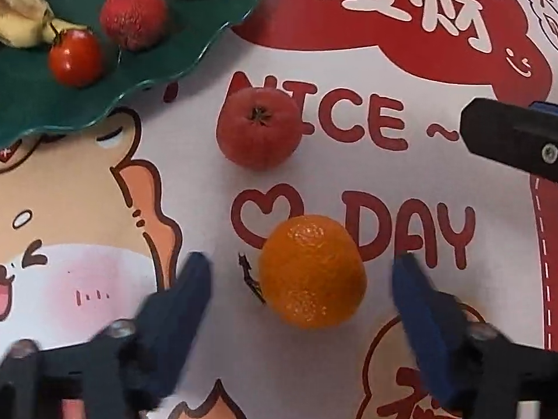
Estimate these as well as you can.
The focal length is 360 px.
the small orange fruit width across - 34 millimetres
depth reading for the small orange fruit - 107 millimetres
